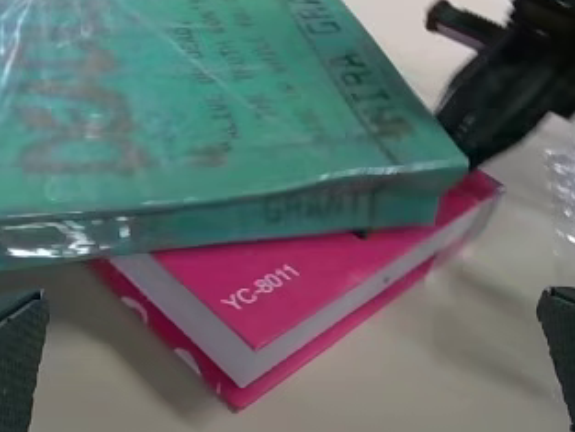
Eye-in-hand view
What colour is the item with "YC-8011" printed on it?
It is bright pink with white along its edges.
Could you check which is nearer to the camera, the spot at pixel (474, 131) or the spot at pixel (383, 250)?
the spot at pixel (383, 250)
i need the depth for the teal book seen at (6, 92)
20.7 cm
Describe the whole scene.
A green box-like item in shiny clear wrapping rests on top of a pink box or book with a white band along its edges, all on a pale surface. A blurry black object is at the upper right, with some clear plastic near the right edge. Dark gripper fingers show at the lower left and right edges.
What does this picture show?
It shows a green, plastic-wrapped item stacked on a pink box or book on a pale surface, with a black object behind them and gripper fingers at the sides.
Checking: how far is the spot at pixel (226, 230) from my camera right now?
21.0 cm
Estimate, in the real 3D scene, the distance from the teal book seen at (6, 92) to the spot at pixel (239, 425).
11.6 cm
